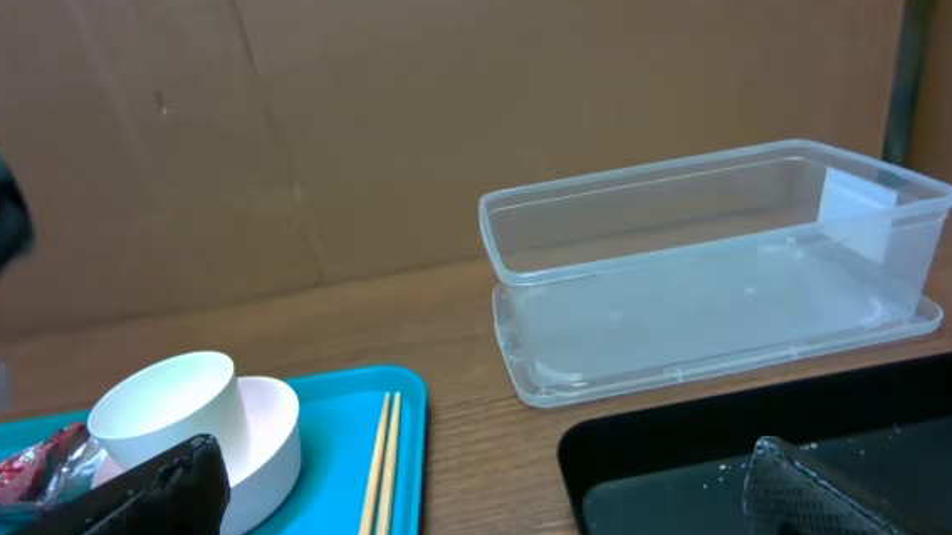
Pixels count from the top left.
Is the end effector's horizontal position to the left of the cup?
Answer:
nope
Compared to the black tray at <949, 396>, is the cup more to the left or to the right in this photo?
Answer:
left
